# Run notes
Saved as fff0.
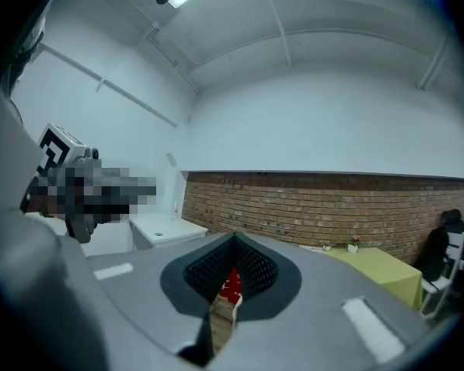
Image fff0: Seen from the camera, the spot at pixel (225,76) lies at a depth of 1.5m.
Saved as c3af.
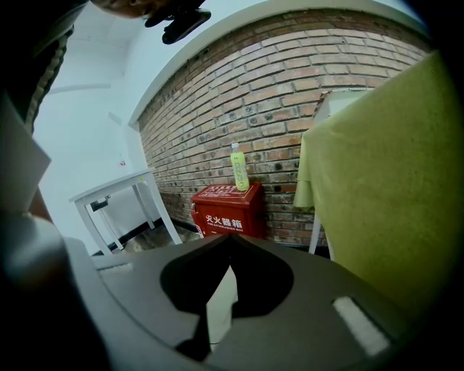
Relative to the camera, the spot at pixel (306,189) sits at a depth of 0.4m.
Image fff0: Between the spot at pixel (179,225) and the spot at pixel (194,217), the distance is 0.5m.
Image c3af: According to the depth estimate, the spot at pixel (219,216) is 0.5m from the camera.
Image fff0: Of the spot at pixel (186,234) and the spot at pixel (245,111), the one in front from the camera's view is the spot at pixel (186,234).
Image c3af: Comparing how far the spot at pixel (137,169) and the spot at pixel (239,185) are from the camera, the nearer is the spot at pixel (239,185).
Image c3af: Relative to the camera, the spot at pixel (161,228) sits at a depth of 1.3m.
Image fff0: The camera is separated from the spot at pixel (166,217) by 1.4m.
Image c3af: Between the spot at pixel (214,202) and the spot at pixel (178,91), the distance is 0.8m.
